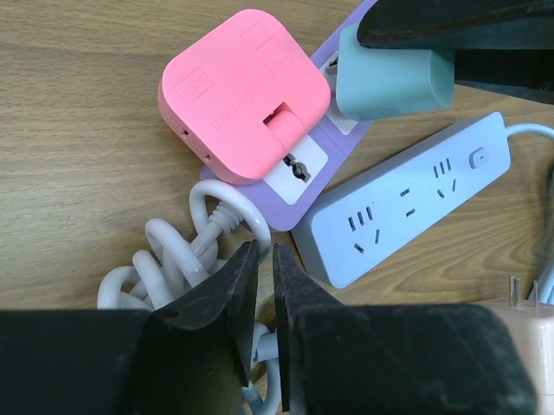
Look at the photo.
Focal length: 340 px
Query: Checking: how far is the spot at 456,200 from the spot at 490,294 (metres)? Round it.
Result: 0.10 metres
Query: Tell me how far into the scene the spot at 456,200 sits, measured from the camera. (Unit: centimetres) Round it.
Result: 21 centimetres
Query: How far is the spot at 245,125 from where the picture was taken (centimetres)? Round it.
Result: 13 centimetres
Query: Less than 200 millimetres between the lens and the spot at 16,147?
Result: yes
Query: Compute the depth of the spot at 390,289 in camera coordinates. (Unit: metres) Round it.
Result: 0.22 metres
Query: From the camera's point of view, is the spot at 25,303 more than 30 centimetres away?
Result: no
